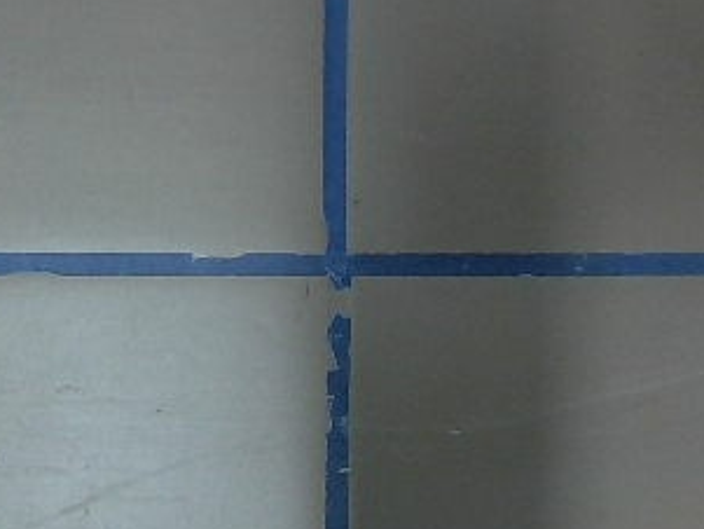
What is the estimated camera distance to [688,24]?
469mm

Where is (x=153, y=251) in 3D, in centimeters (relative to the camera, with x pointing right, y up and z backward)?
(-8.6, 0.6, -46.5)

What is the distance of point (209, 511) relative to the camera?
47.7 centimetres

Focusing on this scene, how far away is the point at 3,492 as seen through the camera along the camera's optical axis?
47.1cm

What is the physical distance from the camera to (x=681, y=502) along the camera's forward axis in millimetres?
489

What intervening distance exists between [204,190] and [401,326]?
104 mm

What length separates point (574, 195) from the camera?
0.473m

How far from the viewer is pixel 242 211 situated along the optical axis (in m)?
0.466

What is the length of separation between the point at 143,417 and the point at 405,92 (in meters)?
0.181

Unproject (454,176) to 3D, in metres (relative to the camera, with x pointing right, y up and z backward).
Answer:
(0.044, 0.037, -0.469)

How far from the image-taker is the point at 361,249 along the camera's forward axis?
1.543 feet

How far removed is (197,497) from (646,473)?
19.8 cm

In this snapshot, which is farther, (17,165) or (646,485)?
(646,485)

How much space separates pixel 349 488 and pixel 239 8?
213 millimetres

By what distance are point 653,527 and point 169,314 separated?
9.21 inches

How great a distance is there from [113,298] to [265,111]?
4.11 inches

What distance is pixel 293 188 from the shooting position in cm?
46.6

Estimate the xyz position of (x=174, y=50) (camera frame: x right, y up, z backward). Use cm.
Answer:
(-7.5, 9.1, -45.7)

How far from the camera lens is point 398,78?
46.4cm
